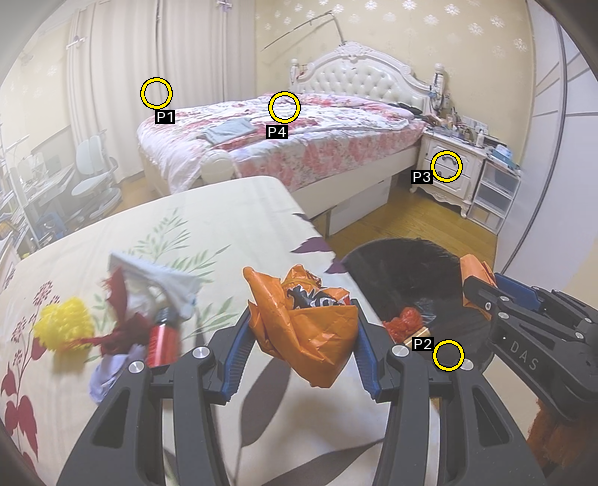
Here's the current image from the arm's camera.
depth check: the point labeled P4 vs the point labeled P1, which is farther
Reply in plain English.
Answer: My answer is the point labeled P1.
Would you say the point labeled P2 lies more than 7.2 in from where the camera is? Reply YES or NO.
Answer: YES
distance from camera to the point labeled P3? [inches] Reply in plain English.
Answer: Roughly 54.7 in from the viewpoint.
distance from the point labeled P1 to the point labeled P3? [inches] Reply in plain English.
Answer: Close to 118.8 in.
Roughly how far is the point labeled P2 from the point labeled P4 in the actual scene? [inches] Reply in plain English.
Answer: My estimate is 58.5 in.
